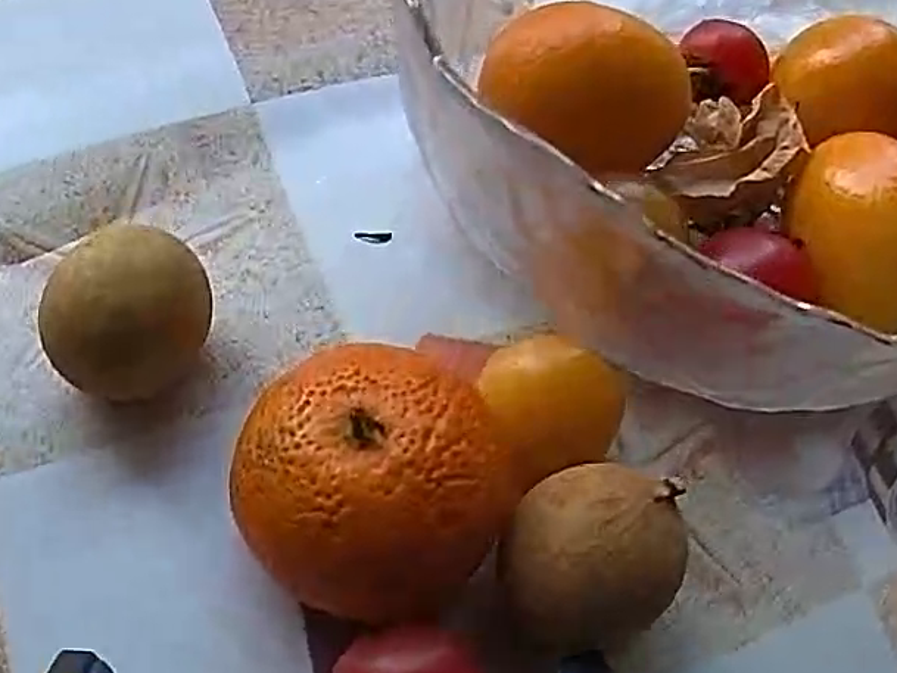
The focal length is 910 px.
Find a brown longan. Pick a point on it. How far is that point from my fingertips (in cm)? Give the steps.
Where the fingertips would meet: at (328, 672), depth ≈ 13.1 cm
Brown longan: at (595, 557), depth ≈ 10.9 cm
Ahead = object depth − fingertip depth = 10.9 − 13.1 = -2.2 cm
Right of the fingertips ≈ 3.3 cm
Down from the fingertips ≈ -2.0 cm
Distance = √(ahead² + right² + down²) = √((-2.2)² + 3.3² + (-2.0)²) = 4.4 cm
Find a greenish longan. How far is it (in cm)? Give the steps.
Position in the image: (127, 309)
Opposite edges: (105, 402), (146, 222)
Size in the image = √((146 − 105)² + (402 − 222)²) = 185 px
Physical size ≈ 2.7 cm
Depth = focal length × physical size / size in the image = 910 × 2.7 / 185 = 13.3 cm
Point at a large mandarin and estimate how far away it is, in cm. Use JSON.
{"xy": [374, 483], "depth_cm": 10.7}
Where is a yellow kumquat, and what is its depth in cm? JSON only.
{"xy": [551, 402], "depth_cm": 12.3}
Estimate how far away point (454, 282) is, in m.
0.15
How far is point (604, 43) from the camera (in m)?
0.13
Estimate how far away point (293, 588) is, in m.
0.12
